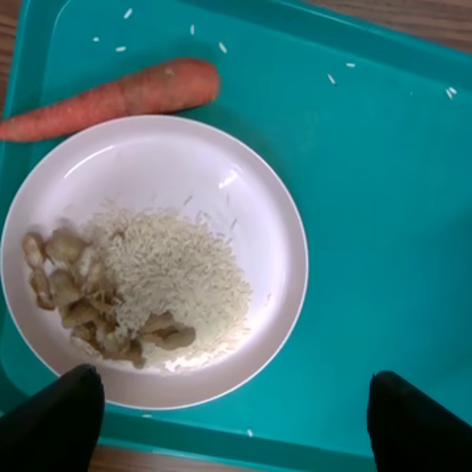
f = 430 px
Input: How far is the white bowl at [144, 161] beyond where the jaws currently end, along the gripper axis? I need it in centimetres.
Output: Estimated 18.2 centimetres.
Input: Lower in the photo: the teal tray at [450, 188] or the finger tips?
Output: In the photo, the finger tips appear lower than the teal tray at [450, 188].
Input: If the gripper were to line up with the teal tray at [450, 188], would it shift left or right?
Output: Going by the photo, right.
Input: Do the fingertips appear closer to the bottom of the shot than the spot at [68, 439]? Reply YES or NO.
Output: NO.
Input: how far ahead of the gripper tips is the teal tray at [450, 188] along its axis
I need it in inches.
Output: About 8.0 inches along the axis.
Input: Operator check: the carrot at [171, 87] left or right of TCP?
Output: Left, as far as I can tell.
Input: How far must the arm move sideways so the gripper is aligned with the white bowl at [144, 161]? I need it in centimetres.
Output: Should be 5.6 centimetres left.
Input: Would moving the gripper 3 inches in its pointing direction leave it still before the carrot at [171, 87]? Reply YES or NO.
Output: YES
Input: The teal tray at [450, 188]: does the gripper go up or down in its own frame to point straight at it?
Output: Go down.
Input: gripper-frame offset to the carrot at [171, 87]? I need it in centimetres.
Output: It's 3.6 centimetres left, 4.4 centimetres up and 17.4 centimetres forward.
